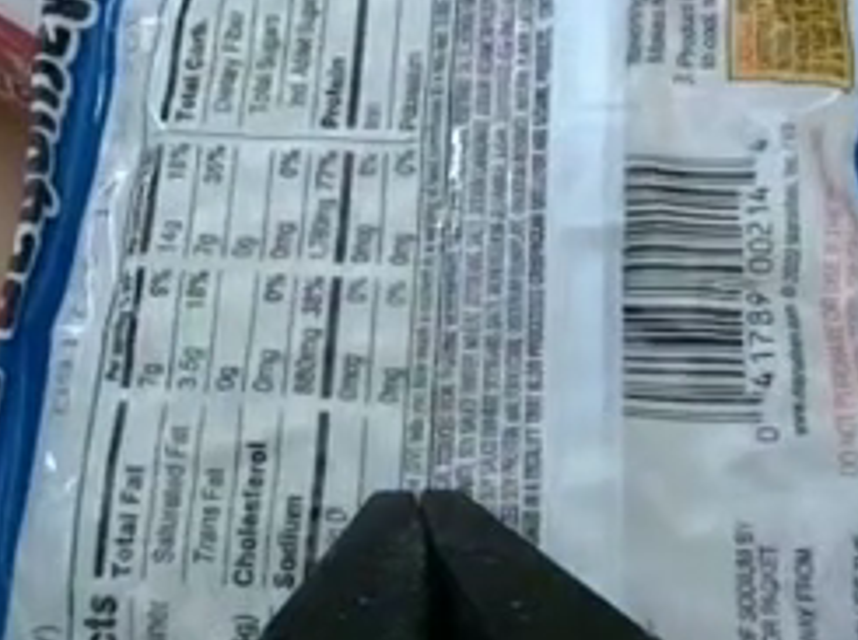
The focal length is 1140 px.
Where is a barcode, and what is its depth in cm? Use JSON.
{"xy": [688, 379], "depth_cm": 12.5}
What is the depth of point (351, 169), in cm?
13.5
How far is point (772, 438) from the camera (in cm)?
12.3
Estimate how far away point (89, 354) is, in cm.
13.0
